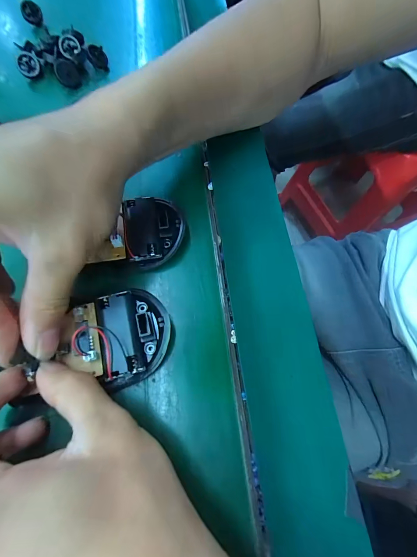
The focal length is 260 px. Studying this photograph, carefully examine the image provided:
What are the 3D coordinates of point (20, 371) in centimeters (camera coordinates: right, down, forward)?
(-10.0, 4.9, 13.8)

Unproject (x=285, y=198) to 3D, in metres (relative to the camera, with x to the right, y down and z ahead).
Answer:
(0.325, -0.336, 1.094)

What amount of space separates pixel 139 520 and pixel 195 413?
0.067 m

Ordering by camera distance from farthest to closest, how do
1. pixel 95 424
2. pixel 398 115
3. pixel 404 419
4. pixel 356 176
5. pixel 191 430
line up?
1. pixel 356 176
2. pixel 398 115
3. pixel 404 419
4. pixel 191 430
5. pixel 95 424

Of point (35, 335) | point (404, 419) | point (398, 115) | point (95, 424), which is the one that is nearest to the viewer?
point (95, 424)

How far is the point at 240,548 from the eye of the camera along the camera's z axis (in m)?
0.131

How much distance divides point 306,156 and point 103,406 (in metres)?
0.692

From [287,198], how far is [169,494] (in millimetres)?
1129

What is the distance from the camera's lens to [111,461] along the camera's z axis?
9.9cm

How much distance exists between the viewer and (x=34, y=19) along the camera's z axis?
28.2 cm

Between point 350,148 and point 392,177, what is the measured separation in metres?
0.156

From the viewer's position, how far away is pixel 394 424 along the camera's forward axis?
12.60 inches

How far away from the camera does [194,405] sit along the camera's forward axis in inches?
6.16

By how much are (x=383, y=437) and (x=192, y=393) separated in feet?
1.006

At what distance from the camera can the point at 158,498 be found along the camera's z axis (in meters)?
0.097

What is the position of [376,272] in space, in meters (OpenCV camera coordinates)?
(0.244, -0.009, 0.377)

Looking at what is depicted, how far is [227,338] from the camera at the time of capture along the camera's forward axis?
170 millimetres

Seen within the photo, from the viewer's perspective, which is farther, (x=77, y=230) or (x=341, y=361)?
(x=341, y=361)

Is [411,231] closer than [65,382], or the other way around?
[65,382]

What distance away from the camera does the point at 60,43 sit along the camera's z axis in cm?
25.4

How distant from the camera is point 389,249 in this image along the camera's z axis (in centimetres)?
37.7

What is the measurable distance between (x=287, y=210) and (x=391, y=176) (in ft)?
1.561

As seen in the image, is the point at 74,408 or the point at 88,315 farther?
the point at 88,315
